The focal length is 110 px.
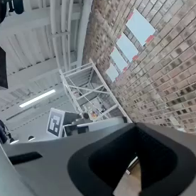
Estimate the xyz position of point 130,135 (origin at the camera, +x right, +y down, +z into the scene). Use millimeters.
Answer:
(29, 37, 101)

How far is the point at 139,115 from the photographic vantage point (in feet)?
4.924

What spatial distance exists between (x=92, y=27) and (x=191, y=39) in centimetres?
141.2

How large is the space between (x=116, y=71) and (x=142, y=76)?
482 mm

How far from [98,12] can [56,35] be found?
0.971 metres

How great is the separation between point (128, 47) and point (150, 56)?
29.8 cm

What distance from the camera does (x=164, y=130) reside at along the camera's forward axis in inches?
3.26

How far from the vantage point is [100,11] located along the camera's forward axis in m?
1.080

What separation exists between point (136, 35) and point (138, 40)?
5.6 cm

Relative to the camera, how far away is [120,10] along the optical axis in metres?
0.803

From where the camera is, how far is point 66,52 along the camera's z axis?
8.010 ft

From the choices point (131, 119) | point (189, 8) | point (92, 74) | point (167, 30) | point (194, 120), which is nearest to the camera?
point (189, 8)

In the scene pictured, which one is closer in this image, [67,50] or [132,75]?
[132,75]

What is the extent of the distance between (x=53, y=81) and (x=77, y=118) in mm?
3819

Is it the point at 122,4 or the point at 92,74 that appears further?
the point at 92,74

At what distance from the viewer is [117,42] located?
3.590 feet

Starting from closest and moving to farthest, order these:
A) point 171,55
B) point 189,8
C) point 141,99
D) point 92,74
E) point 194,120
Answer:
point 189,8
point 171,55
point 194,120
point 141,99
point 92,74

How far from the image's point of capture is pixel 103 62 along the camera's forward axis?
1632 millimetres

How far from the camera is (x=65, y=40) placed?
199.0cm

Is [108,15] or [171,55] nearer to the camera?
[171,55]

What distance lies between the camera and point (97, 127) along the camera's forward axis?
8.97 inches

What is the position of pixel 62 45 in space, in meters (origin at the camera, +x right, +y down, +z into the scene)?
(-0.858, -1.107, 2.268)

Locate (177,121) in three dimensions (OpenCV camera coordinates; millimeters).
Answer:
(776, 296, 919)
